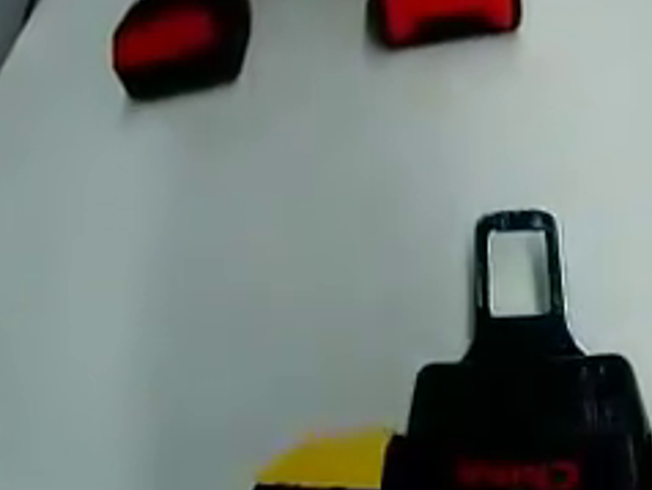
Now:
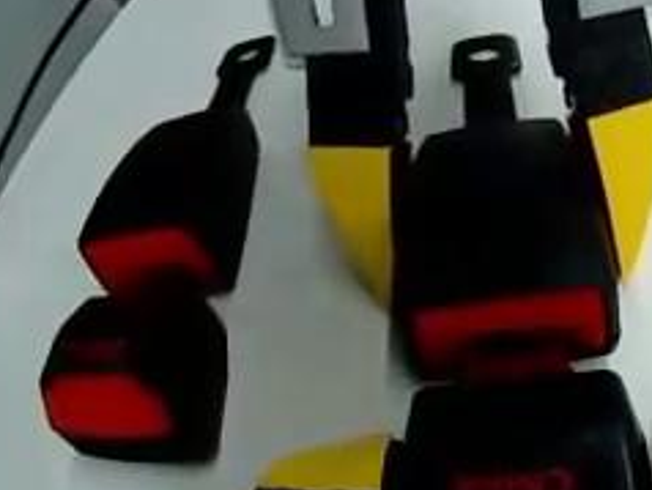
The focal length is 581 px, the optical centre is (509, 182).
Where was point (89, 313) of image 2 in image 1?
[148, 1]
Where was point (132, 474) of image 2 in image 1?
[170, 107]
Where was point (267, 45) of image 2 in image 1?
out of view
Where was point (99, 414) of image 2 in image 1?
[159, 42]
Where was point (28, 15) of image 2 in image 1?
out of view
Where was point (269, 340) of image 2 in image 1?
[281, 12]
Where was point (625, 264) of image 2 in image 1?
out of view
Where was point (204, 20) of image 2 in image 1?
out of view
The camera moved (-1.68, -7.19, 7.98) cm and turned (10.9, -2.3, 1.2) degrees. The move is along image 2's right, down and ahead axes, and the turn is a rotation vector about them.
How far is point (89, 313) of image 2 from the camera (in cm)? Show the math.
In image 1: (148, 1)
Lens distortion: too large to triangulate
Estimated depth ≈ 13.0 cm
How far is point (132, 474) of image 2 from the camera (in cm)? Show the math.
In image 1: (170, 107)
Lens distortion: too large to triangulate
Estimated depth ≈ 12.3 cm
